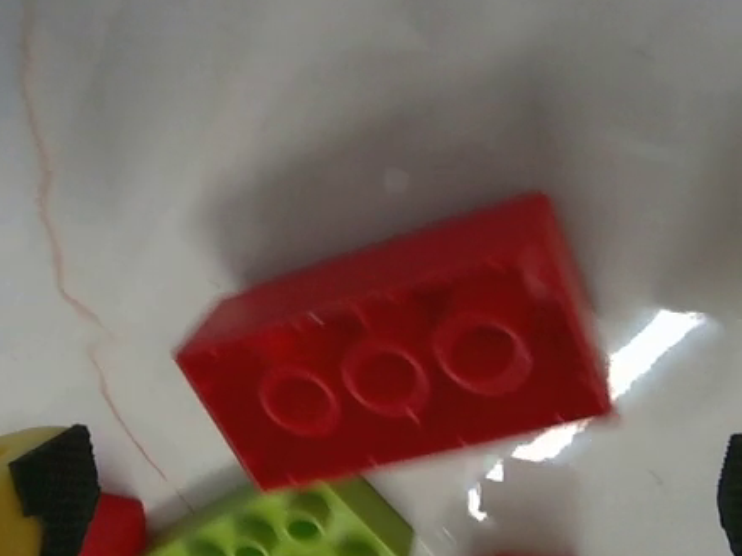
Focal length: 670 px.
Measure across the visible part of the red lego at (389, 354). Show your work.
Physical span ≈ 3.6 cm
Endpoints: (356, 252), (422, 454)
Apparent span = sqrt((422 - 356)^2 + (454 - 252)^2) = 213 px
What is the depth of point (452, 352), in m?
0.098
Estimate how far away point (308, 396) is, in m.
0.109
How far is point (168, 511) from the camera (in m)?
0.159
